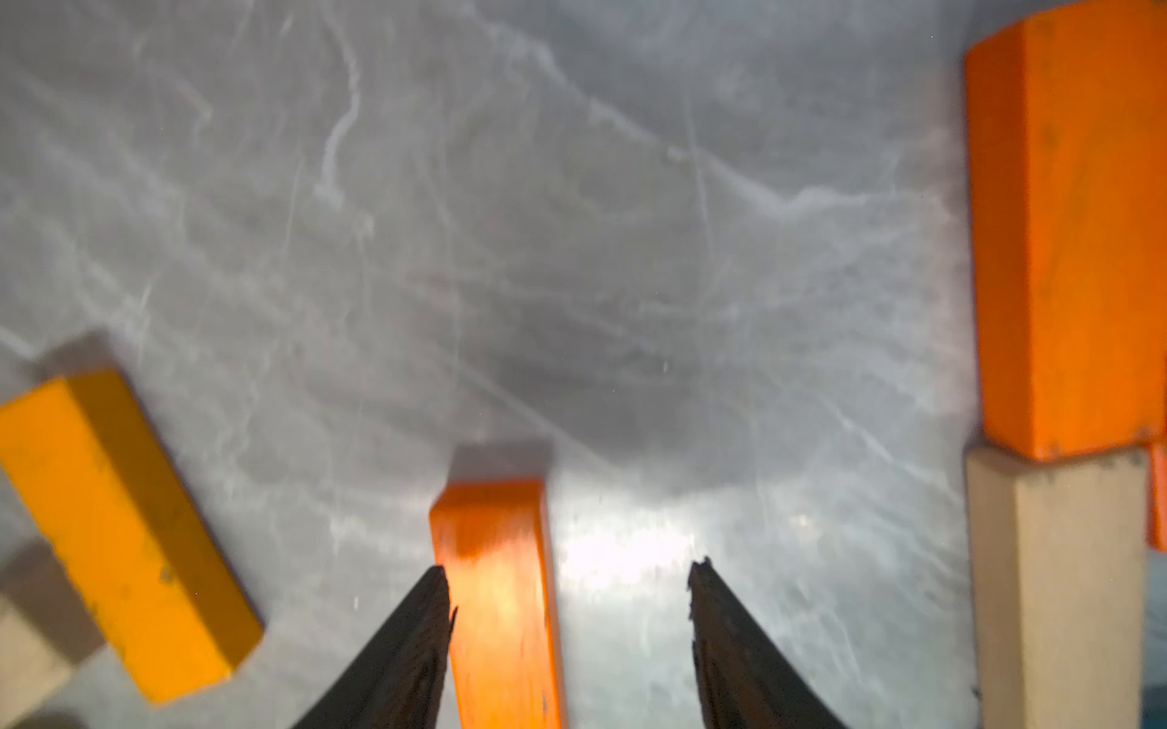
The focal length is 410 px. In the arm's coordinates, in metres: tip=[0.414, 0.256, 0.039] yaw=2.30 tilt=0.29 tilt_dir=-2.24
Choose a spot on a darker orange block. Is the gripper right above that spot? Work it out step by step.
Darker orange block: at (492, 536)
Where the gripper would land: (578, 523)
Offset right in the picture ~ -0.022 m
Offset up in the picture ~ 0.005 m, after correcting for the viewing angle (in raw pixels, the point is below the landing spot)
Picture right, in the arm's axes = (cos(yaw), sin(yaw)) = (cos(2.30), sin(2.30)) = (-0.666, 0.746)
Picture up, in the arm's axes = (-sin(yaw), cos(yaw)) = (-0.746, -0.666)
Move = offset right * picture right + offset up * picture up = -0.022 * (-0.666, 0.746) + 0.005 * (-0.746, -0.666) = (0.011, -0.020) m
New position = tip + move = (0.414, 0.256) + (0.011, -0.020) = (0.425, 0.236) m
Length of the move = sqrt(0.011**2 + (-0.020)**2) = 0.023 m
Lined up (within 0.02 m)? 0.023 >= 0.02, so no
